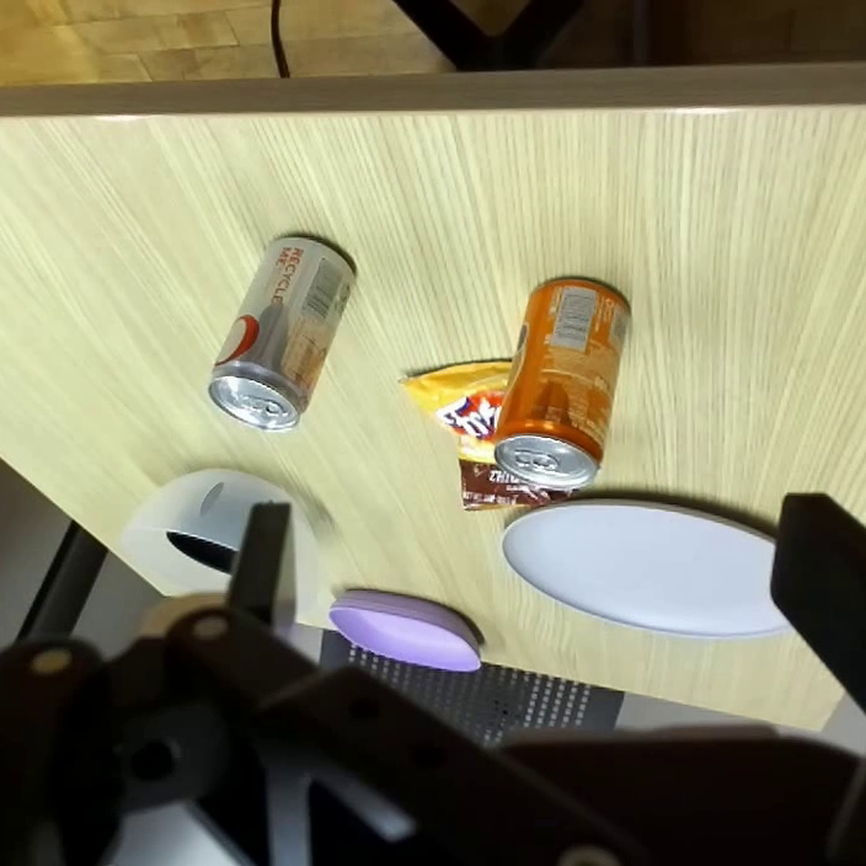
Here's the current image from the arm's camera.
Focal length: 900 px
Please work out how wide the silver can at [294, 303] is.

Maybe 5.1 cm.

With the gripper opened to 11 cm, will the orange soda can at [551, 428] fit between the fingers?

Yep.

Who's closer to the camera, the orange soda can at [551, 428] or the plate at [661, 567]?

Closer: the orange soda can

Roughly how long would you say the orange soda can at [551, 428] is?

I make the orange soda can at [551, 428] about 10.8 cm.

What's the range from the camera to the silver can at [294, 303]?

47.7 cm or so.

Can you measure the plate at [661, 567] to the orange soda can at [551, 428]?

Looks like 35.6 cm.

